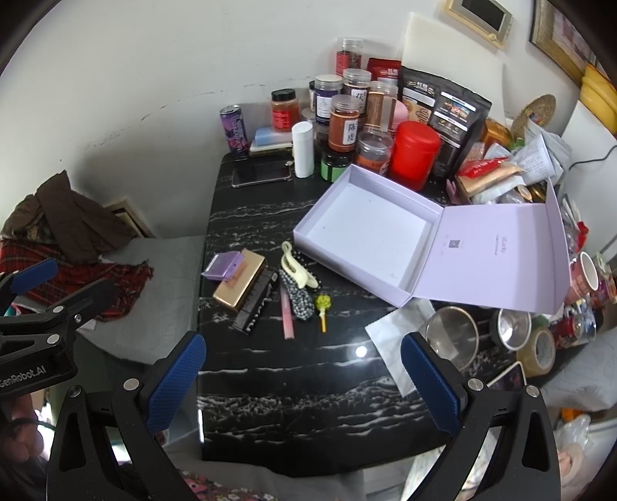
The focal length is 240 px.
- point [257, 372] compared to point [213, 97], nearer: point [257, 372]
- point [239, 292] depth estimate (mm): 366
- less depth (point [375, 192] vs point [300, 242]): point [300, 242]
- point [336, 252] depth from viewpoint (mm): 432
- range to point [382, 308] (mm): 381
